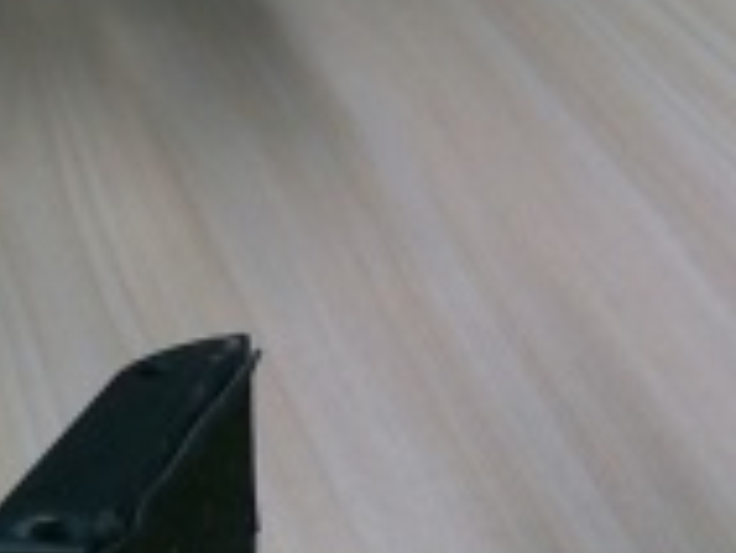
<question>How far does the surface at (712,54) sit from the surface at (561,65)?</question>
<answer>roughly 1.3 in</answer>
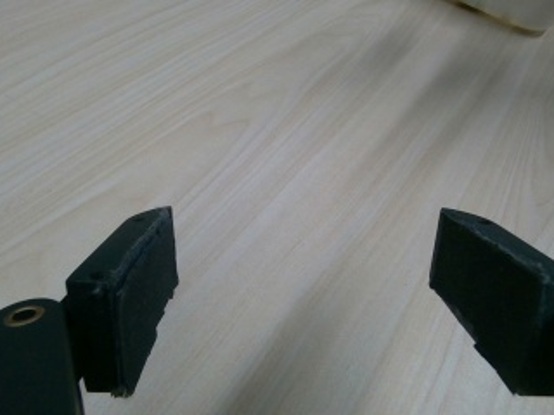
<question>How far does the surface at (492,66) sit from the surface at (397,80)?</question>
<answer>roughly 3.4 in</answer>
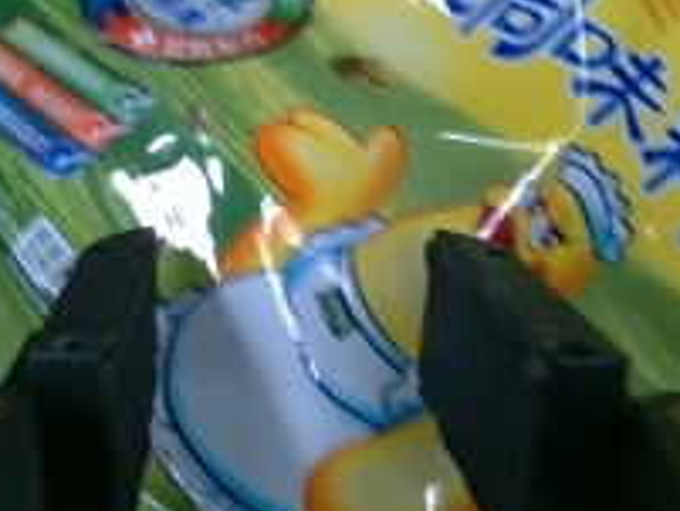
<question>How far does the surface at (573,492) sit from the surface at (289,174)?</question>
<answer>roughly 1.9 in</answer>
